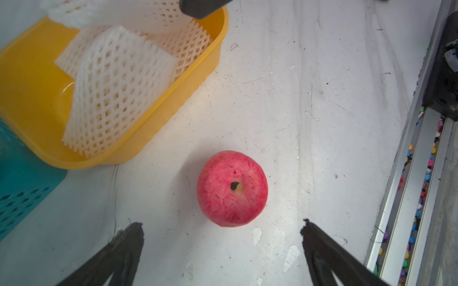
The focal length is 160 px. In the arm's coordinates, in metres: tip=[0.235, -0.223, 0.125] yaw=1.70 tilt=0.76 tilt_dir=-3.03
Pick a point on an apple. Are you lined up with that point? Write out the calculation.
Apple: at (232, 190)
Where the gripper would land if it went straight down: (224, 220)
Offset right in the image ≈ 0.008 m
Offset up in the image ≈ 0.023 m
Image right, in the arm's axes = (cos(yaw), sin(yaw)) = (cos(1.70), sin(1.70)) = (-0.129, 0.992)
Image up, in the arm's axes = (-sin(yaw), cos(yaw)) = (-0.992, -0.129)
Move = offset right × image right + offset up × image up = 0.008 × (-0.129, 0.992) + 0.023 × (-0.992, -0.129) = (-0.024, 0.005) m
New position = tip + move = (0.235, -0.223) + (-0.024, 0.005) = (0.211, -0.218) m
Distance to move = √((-0.024)² + 0.005²) = 0.025 m
Lined up (within 0.02 m)? 0.025 ≥ 0.02, so no
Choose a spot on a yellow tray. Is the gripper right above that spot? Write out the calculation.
Yellow tray: at (35, 85)
Where the gripper would land if it went straight down: (224, 220)
Offset right in the image ≈ -0.223 m
Offset up in the image ≈ 0.136 m
Image right, in the arm's axes = (cos(yaw), sin(yaw)) = (cos(1.70), sin(1.70)) = (-0.129, 0.992)
Image up, in the arm's axes = (-sin(yaw), cos(yaw)) = (-0.992, -0.129)
Move = offset right × image right + offset up × image up = -0.223 × (-0.129, 0.992) + 0.136 × (-0.992, -0.129) = (-0.106, -0.239) m
New position = tip + move = (0.235, -0.223) + (-0.106, -0.239) = (0.129, -0.462) m
Distance to move = √((-0.106)² + (-0.239)²) = 0.261 m
Lined up (within 0.02 m)? 0.261 ≥ 0.02, so no
